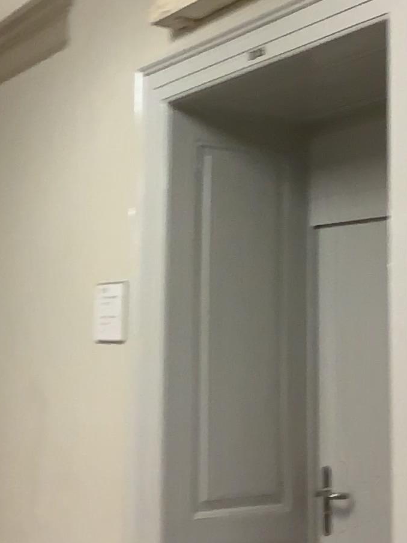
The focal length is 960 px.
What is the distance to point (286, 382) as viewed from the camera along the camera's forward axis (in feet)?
11.3

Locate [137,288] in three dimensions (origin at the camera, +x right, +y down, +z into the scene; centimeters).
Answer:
(-22, 5, 327)

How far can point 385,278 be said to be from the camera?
3.00 meters

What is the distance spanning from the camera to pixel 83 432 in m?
3.60

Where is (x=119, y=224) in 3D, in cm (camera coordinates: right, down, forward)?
(-30, -17, 345)

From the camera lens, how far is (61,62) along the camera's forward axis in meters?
3.99

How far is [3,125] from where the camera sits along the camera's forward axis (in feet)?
15.0

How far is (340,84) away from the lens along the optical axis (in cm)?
299

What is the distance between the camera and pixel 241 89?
306 centimetres

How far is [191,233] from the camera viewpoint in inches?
129

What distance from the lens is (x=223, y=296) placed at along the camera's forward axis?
11.0 feet

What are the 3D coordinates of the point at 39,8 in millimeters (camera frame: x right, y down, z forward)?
(-693, -1107, 3960)
